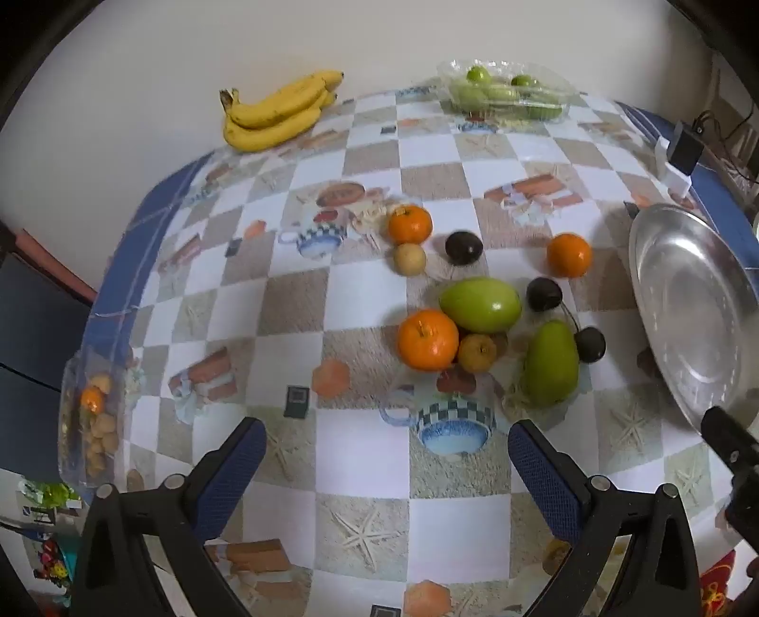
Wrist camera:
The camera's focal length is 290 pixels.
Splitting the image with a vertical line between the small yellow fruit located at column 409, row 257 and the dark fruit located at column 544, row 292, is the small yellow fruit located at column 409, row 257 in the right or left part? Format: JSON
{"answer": "left"}
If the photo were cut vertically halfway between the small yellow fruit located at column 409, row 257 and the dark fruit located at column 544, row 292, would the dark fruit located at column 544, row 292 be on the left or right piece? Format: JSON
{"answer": "right"}
